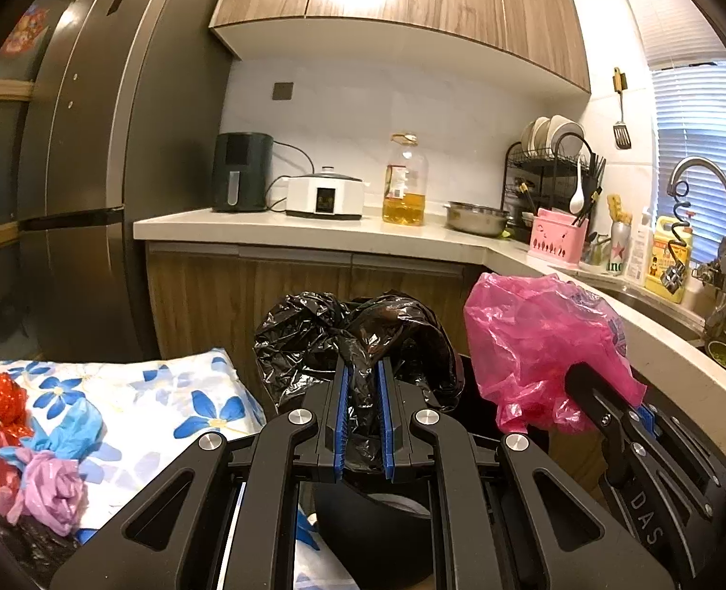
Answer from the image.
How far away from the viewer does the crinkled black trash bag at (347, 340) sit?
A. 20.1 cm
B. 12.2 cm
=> B
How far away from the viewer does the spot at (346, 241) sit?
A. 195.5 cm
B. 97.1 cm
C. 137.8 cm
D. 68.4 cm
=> D
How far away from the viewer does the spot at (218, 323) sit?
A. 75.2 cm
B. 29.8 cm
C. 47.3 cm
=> A
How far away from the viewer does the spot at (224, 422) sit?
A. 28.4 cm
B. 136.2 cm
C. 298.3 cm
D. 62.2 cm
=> A
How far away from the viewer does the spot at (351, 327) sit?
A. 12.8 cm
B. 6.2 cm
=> A
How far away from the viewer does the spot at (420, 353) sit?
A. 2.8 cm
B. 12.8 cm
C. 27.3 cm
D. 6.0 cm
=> B
